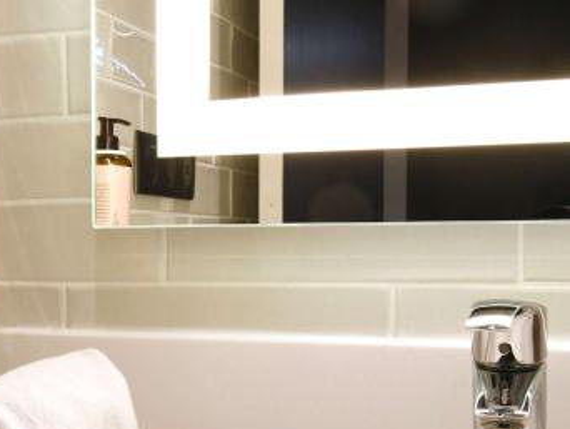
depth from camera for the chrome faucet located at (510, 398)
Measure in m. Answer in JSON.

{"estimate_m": 1.1}

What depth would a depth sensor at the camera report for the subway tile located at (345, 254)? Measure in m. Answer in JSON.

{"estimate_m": 1.3}

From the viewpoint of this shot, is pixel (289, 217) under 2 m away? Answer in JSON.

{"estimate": true}

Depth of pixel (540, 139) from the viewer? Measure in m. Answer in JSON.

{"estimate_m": 1.2}

